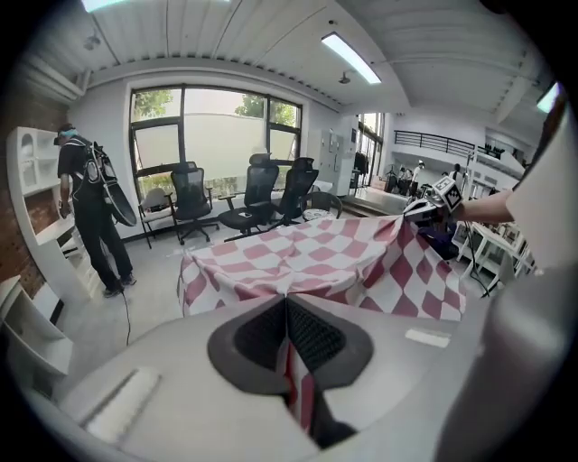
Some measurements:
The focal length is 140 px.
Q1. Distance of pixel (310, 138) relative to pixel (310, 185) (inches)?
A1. 76.4

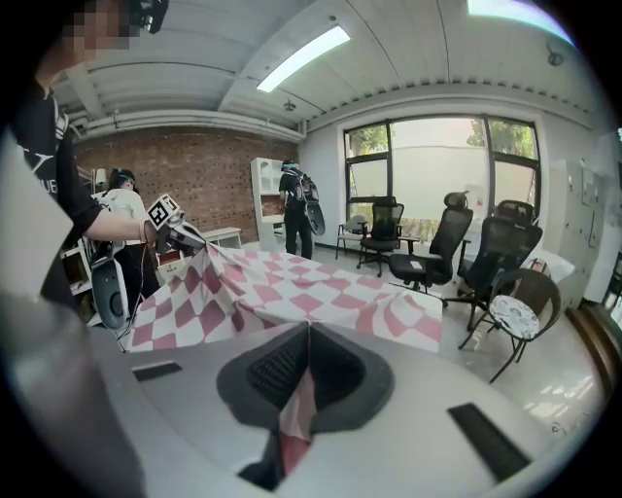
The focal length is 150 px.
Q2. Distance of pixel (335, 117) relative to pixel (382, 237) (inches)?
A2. 99.0

